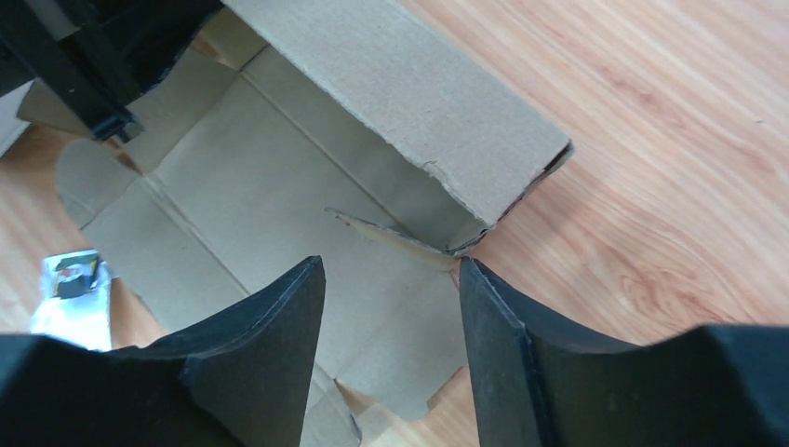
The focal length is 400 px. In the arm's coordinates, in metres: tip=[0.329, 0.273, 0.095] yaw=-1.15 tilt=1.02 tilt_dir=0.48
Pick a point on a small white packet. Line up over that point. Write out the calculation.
Small white packet: pixel (70, 318)
Going straight down, the gripper lands at: (395, 272)
Error right in the image ≈ -0.195 m
Error up in the image ≈ -0.027 m
Image right, in the arm's axes = (cos(yaw), sin(yaw)) = (cos(-1.15), sin(-1.15)) = (0.408, -0.913)
Image up, in the arm's axes = (-sin(yaw), cos(yaw)) = (0.913, 0.408)
Move = error right × image right + error up × image up = -0.195 × (0.408, -0.913) + (-0.027) × (0.913, 0.408) = (-0.104, 0.167) m
New position = tip + move = (0.329, 0.273) + (-0.104, 0.167) = (0.225, 0.440) m
Length of the move = √((-0.104)² + 0.167²) = 0.197 m
Lined up before the move (within 0.02 m)? 0.197 ≥ 0.02, so no
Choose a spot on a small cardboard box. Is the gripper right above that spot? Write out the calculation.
Small cardboard box: pixel (207, 223)
Going straight down, the gripper lands at: (395, 272)
Error right in the image ≈ -0.115 m
Error up in the image ≈ 0.030 m
Image right, in the arm's axes = (cos(yaw), sin(yaw)) = (cos(-1.15), sin(-1.15)) = (0.408, -0.913)
Image up, in the arm's axes = (-sin(yaw), cos(yaw)) = (0.913, 0.408)
Move = error right × image right + error up × image up = -0.115 × (0.408, -0.913) + 0.030 × (0.913, 0.408) = (-0.020, 0.117) m
New position = tip + move = (0.329, 0.273) + (-0.020, 0.117) = (0.309, 0.390) m
Length of the move = √((-0.020)² + 0.117²) = 0.119 m
Lined up (within 0.02 m)? 0.119 ≥ 0.02, so no
